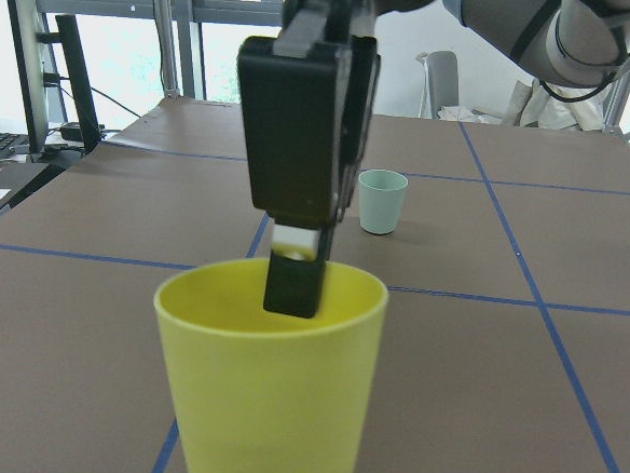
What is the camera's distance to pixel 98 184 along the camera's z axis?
2.944ft

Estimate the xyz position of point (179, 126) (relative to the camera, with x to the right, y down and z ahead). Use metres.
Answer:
(-0.315, -0.255, 1.176)

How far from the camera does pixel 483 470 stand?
1.437 ft

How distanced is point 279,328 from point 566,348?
1.599ft

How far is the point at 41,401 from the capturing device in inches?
18.96

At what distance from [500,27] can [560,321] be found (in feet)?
1.196

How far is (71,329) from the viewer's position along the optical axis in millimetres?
570

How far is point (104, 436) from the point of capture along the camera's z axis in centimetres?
45.0

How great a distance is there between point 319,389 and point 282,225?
0.063m

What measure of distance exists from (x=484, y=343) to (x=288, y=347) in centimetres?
48.6

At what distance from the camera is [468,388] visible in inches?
20.54

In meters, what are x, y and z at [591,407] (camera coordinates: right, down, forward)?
(0.285, 0.176, 0.507)

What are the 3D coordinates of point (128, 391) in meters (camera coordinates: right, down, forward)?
(-0.184, 0.153, 0.497)

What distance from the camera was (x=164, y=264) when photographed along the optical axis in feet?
2.269

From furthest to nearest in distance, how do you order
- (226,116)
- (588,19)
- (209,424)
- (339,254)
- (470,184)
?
(226,116)
(470,184)
(339,254)
(588,19)
(209,424)

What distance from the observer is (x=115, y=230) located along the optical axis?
0.761m

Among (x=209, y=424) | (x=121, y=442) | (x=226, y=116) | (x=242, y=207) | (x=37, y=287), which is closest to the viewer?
(x=209, y=424)

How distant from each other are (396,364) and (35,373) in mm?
376

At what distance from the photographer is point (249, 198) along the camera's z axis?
88.1cm

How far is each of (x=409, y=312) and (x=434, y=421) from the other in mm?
167

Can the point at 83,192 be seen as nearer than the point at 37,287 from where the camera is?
No

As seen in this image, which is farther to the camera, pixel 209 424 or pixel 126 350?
pixel 126 350

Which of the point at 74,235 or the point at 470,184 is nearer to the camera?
the point at 74,235
